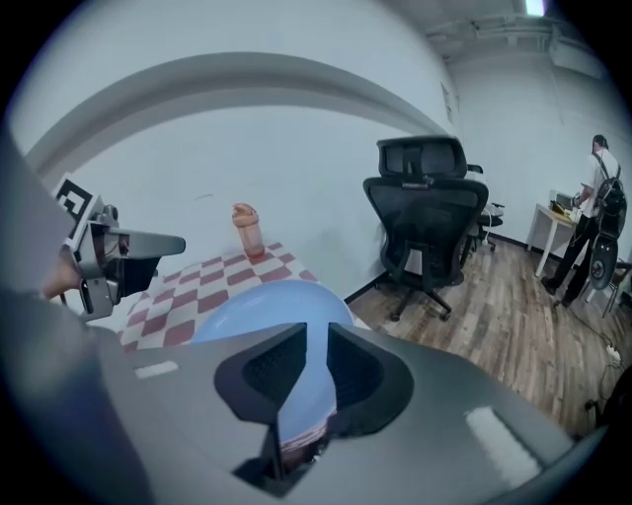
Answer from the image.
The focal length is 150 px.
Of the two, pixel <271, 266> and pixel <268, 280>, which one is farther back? pixel <271, 266>
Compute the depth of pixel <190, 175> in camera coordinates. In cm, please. 42.2 centimeters
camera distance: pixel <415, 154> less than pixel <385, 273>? yep
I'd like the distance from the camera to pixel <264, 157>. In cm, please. 55.0 centimeters
